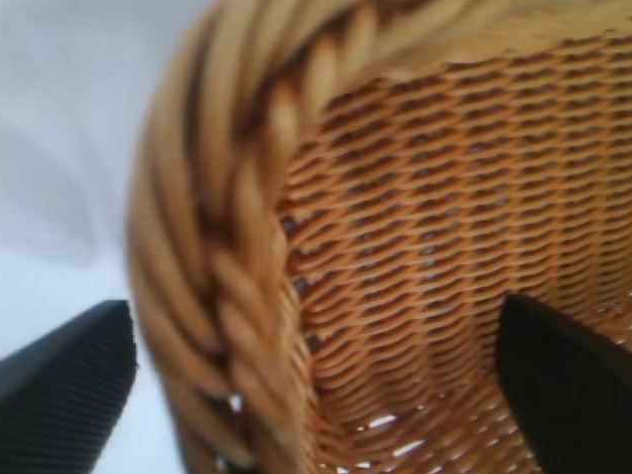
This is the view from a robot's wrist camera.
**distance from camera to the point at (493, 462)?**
18.7 cm.

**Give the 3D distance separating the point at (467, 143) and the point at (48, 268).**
12.6 cm.

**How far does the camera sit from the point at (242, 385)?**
6.4 cm.

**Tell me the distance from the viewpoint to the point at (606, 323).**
22.2 cm.

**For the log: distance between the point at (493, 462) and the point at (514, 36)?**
14.3 cm.

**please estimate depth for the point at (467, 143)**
16.1 cm.

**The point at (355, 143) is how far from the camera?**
14.8 cm.

